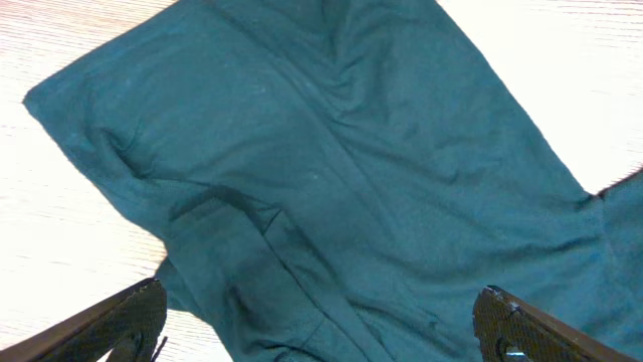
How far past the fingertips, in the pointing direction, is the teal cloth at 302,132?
10.0 in
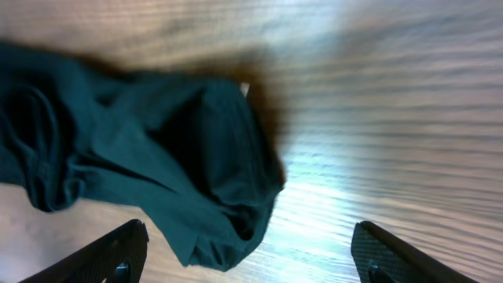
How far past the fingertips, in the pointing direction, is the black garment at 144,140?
3.5 in
